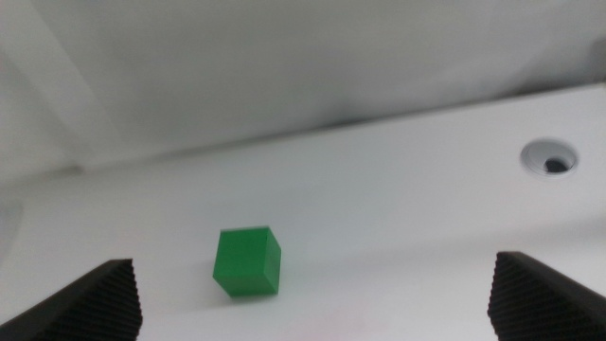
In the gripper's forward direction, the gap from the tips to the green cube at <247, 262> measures 24.2 centimeters.
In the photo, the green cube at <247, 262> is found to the left of the gripper.
